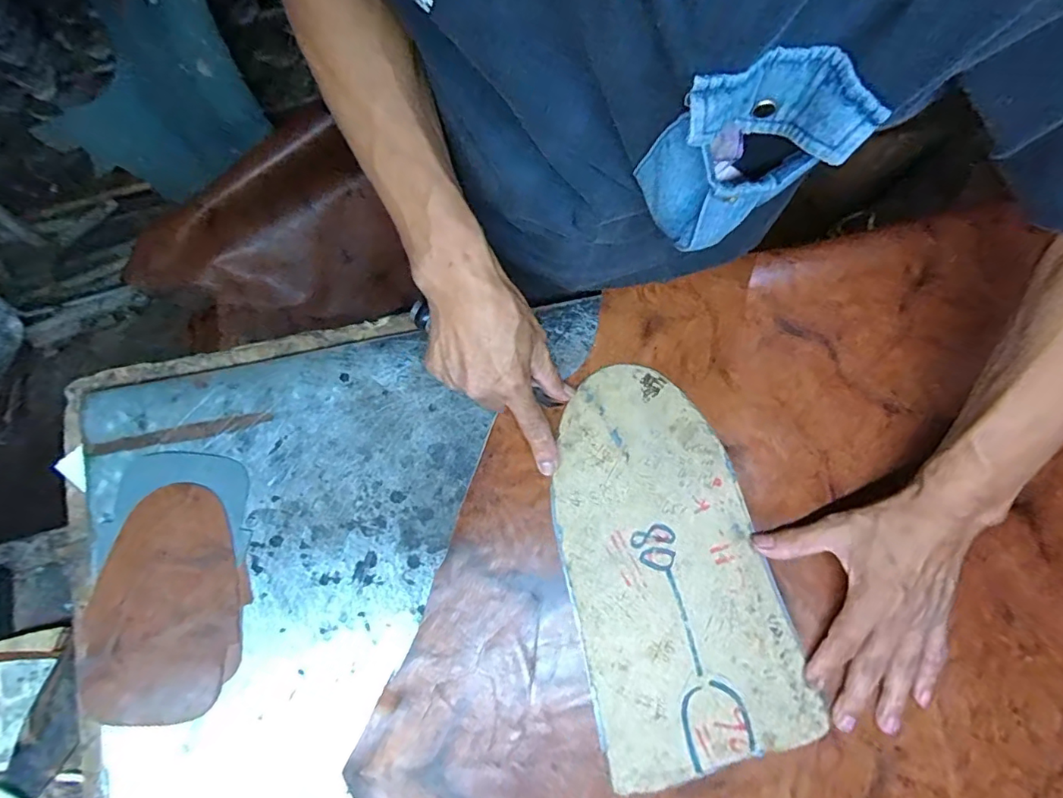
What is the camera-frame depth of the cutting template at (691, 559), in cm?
40.3
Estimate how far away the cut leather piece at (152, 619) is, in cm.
38.5
